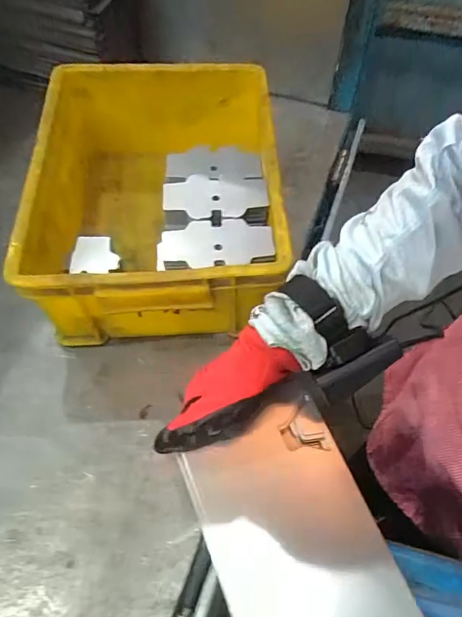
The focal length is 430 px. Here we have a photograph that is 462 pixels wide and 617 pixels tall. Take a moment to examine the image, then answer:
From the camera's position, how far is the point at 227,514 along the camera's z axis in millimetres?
330

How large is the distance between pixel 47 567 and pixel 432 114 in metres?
1.733

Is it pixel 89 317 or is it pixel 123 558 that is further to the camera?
pixel 89 317

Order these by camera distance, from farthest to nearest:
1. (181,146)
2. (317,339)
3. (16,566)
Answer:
(181,146)
(16,566)
(317,339)

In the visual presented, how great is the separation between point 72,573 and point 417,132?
1732mm

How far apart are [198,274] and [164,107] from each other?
329 millimetres

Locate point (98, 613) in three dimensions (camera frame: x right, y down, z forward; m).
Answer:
(-0.113, 0.260, 0.349)

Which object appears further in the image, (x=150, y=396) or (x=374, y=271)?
(x=150, y=396)

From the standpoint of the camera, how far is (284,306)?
324 millimetres

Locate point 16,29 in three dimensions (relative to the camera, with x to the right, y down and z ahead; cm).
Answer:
(-32.2, -41.6, 70.1)

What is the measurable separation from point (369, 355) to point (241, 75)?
437 millimetres

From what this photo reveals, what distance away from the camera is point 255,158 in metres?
0.516

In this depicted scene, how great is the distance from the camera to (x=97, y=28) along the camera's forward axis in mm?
668

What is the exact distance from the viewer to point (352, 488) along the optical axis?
334 millimetres

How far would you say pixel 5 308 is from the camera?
518 millimetres

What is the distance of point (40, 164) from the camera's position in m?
0.475

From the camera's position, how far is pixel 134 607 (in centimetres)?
35.2

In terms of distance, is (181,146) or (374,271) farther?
(181,146)

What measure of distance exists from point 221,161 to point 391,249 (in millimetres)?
268

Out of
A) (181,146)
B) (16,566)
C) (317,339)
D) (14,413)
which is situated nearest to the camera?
(317,339)

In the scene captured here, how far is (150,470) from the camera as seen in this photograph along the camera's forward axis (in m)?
0.416

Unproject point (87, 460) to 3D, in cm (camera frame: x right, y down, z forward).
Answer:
(-14.2, 15.3, 42.3)

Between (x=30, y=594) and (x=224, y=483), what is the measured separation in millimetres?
198
